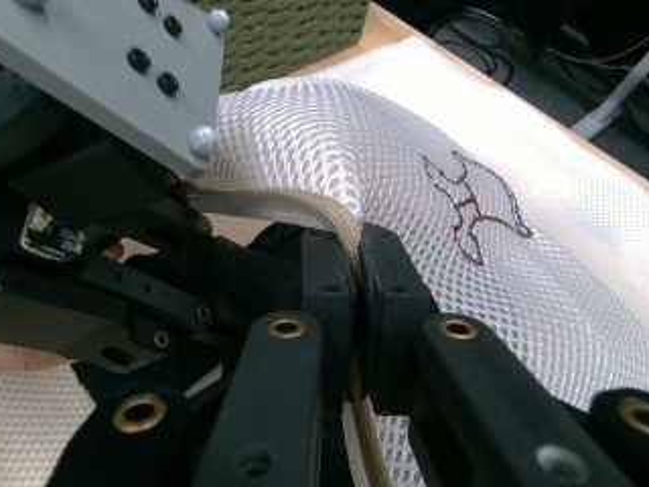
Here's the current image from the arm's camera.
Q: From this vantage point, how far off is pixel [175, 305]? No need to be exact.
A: Around 0.14 m.
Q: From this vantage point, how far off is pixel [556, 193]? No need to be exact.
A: Around 0.34 m.
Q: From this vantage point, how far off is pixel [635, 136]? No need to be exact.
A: Around 1.51 m.
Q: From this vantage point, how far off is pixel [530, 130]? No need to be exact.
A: Around 0.37 m.
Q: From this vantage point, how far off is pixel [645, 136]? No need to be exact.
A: Around 1.51 m.
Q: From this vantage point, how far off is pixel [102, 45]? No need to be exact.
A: Around 0.08 m.
